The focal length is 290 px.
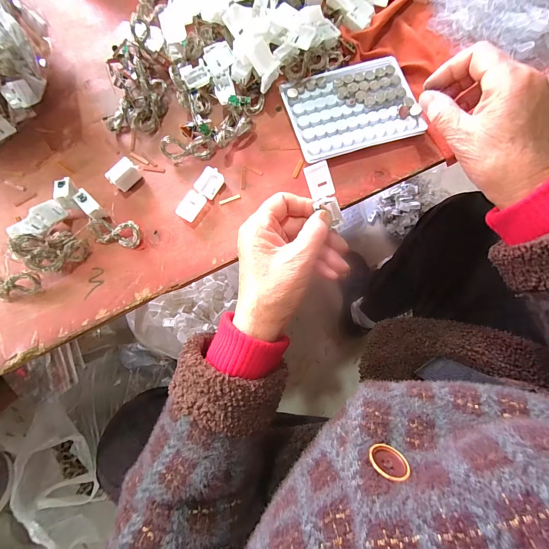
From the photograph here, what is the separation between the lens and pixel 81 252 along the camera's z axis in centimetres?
27.2

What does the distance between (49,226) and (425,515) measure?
34.3cm

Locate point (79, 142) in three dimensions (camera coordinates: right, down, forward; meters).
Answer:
(-0.204, -0.138, 0.306)

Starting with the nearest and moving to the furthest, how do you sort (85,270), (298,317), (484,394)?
1. (484,394)
2. (85,270)
3. (298,317)

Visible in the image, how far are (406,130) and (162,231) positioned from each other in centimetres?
26.5

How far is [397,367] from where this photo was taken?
35.1cm

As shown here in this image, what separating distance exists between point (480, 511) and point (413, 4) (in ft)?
1.584

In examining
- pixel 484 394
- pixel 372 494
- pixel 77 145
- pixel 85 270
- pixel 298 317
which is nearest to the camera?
pixel 372 494

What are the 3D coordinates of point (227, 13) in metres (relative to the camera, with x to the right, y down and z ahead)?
(-0.041, -0.227, 0.250)

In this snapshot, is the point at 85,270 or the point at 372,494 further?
the point at 85,270

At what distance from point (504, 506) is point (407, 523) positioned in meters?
0.044

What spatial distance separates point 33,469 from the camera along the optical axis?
58.3 cm

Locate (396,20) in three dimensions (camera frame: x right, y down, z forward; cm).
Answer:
(14.0, -29.3, 32.5)

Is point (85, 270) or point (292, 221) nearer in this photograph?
point (292, 221)

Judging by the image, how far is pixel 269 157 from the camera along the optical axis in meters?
0.293

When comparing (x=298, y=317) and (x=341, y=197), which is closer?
(x=341, y=197)

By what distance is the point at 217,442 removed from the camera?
213 mm

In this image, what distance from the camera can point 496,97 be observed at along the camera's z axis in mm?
212

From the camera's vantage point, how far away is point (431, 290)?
41.2cm

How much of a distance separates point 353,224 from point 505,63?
524 millimetres

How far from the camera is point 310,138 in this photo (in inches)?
11.28

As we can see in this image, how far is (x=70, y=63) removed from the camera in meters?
0.328
